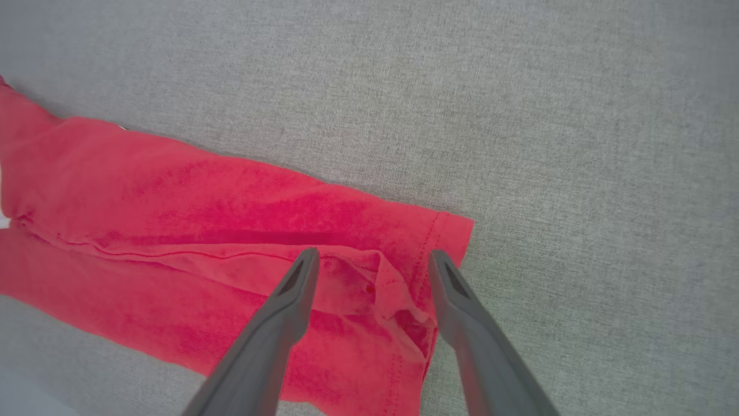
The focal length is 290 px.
depth reading for the hem at column 445, row 231 = 13.8 cm.
depth reading for the surface at column 425, row 337 = 13.6 cm.
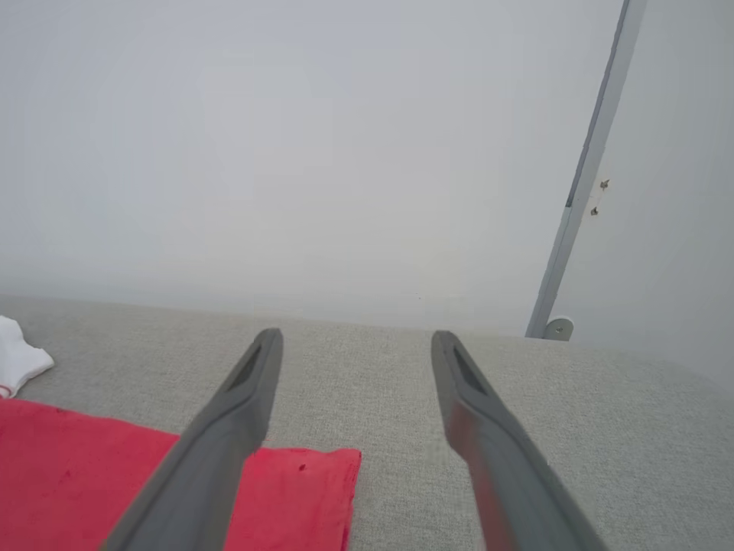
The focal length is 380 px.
depth reading for the plain pale wall at column 245, row 152 = 47.5 cm.
depth reading for the surface at column 536, row 300 = 55.9 cm.
